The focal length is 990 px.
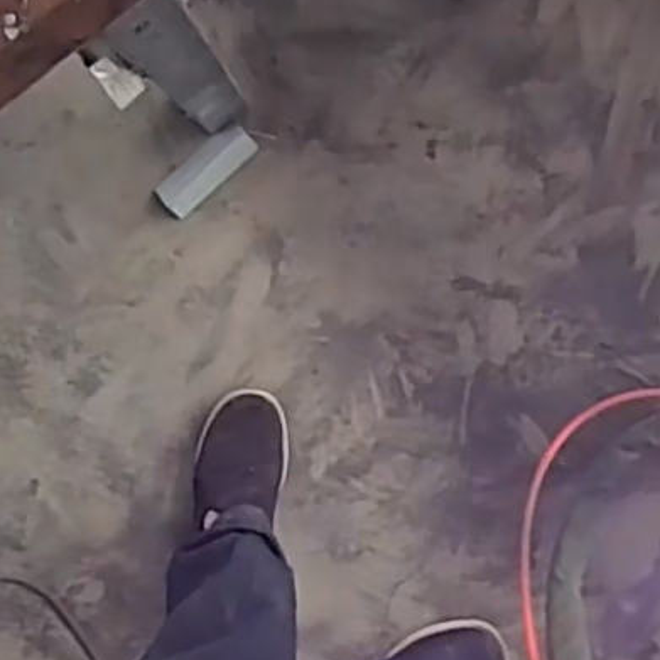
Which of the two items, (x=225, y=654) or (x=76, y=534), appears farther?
(x=76, y=534)

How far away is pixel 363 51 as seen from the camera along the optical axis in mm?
1169

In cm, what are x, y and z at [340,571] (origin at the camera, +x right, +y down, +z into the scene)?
(1.1, 29.0, 121.7)

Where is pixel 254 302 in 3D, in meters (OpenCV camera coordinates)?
(-0.093, -0.033, 1.208)

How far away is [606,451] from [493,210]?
1.011 feet

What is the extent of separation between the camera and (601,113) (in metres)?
1.17

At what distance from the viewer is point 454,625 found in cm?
122.1

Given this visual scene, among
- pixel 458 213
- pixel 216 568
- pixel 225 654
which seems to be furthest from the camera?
pixel 458 213

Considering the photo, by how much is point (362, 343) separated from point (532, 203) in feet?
0.86

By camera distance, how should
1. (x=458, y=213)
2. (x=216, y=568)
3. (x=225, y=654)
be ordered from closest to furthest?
1. (x=225, y=654)
2. (x=216, y=568)
3. (x=458, y=213)

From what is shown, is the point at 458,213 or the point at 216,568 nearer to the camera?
the point at 216,568

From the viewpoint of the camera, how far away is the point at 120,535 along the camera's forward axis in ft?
3.99

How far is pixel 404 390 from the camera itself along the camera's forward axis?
1.20 metres

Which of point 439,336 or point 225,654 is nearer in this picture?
point 225,654

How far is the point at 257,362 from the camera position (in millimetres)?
1208

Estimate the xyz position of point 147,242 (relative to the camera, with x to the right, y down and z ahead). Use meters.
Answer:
(-0.222, -0.107, 1.194)

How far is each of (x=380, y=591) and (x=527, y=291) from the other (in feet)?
1.32

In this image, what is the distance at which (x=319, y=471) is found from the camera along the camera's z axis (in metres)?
1.21

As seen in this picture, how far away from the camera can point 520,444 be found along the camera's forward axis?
3.978ft

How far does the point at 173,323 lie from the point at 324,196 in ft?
0.79

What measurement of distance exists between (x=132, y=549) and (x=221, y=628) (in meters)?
0.31

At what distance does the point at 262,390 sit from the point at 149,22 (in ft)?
1.95

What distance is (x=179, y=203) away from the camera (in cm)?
119.1
